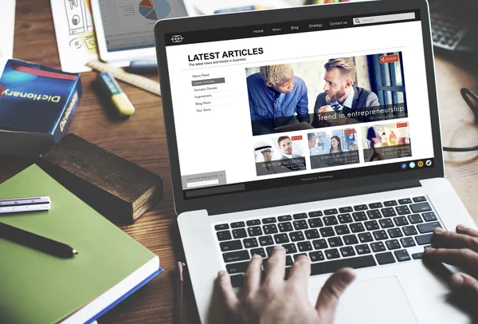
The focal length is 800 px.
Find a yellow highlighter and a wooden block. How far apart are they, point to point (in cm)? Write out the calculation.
Yellow highlighter: at (115, 94), depth ≈ 123.0 cm
Wooden block: at (103, 179), depth ≈ 106.1 cm
Gap across the image ≈ 12.7 cm
Depth gap = 123.0 - 106.1 = 16.9 cm
Straight-line distance = sqrt(gap across the image^2 + depth gap^2) = sqrt(12.7^2 + 16.9^2) = 21.1 cm
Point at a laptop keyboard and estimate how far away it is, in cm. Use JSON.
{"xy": [332, 236], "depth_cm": 100.5}
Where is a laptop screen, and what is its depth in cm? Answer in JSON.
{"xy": [299, 101], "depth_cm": 105.1}
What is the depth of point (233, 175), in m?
1.04
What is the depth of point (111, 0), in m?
1.36
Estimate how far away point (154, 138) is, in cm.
118.1
